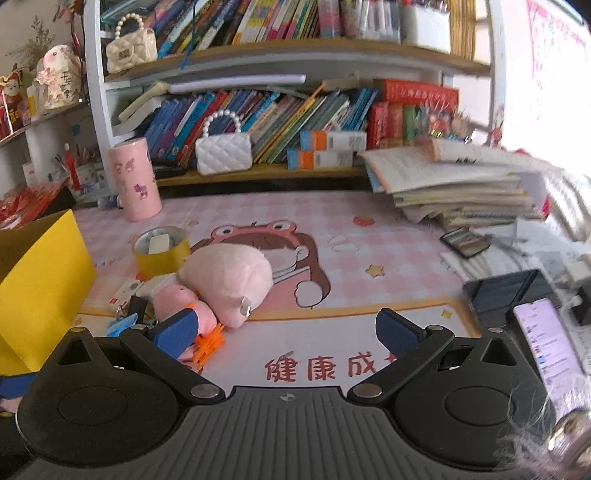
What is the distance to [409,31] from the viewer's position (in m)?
0.392

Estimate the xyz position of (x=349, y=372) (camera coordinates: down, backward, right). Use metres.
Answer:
(0.116, -0.229, 0.059)

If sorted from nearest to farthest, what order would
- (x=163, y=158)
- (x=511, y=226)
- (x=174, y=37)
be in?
1. (x=511, y=226)
2. (x=174, y=37)
3. (x=163, y=158)

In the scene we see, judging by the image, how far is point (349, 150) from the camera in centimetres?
57.5

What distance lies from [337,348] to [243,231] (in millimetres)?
267

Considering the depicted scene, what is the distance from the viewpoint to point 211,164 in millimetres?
585

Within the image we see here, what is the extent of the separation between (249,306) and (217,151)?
0.435m

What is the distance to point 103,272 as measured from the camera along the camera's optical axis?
37.5 cm

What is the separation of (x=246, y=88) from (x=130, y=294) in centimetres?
50.5

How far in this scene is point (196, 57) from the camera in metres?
0.458

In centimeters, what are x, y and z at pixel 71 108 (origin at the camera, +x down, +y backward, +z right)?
(-40.4, -55.5, -63.2)

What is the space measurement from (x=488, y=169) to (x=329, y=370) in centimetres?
40.6

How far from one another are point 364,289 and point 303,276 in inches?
3.12

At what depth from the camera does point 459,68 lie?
1.573 ft

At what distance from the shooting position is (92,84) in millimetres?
451

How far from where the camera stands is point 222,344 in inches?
10.38

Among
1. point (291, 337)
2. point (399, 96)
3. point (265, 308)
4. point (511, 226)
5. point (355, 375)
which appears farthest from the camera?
point (399, 96)

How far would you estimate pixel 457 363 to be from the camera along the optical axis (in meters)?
0.074

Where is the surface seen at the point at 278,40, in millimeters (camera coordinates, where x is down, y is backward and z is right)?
(-416, -449, -14)

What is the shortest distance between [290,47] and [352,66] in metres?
0.234

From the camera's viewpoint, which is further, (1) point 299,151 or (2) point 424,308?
(1) point 299,151

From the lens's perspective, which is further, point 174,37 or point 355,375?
point 174,37

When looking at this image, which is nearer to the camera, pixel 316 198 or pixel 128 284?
pixel 128 284
